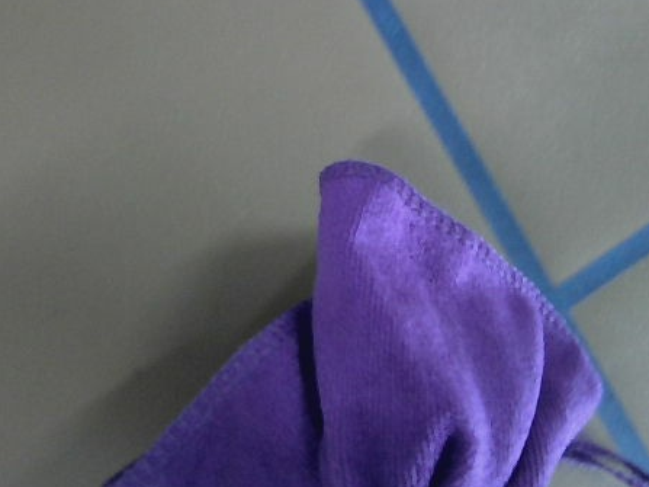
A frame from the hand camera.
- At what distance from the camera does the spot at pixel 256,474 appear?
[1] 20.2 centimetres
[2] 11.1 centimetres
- 1
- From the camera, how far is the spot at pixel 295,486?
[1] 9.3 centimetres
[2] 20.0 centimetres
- 2
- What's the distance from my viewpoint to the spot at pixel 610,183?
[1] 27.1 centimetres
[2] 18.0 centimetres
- 1
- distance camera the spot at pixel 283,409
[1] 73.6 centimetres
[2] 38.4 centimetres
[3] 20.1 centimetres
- 3
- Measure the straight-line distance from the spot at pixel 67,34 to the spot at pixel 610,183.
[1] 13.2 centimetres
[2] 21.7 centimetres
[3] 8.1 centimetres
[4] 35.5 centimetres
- 2
